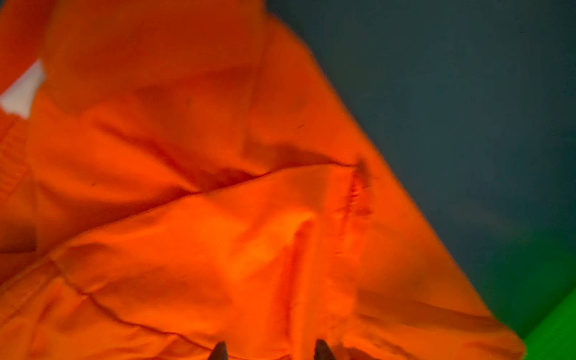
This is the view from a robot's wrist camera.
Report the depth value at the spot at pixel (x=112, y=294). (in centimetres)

12.3

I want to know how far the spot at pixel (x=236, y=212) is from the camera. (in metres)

0.137

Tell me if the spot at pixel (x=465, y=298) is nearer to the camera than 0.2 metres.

Nope

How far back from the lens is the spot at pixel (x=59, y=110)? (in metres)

0.098

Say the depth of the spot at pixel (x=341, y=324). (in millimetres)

202

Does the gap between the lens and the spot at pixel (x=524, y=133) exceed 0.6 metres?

Nope

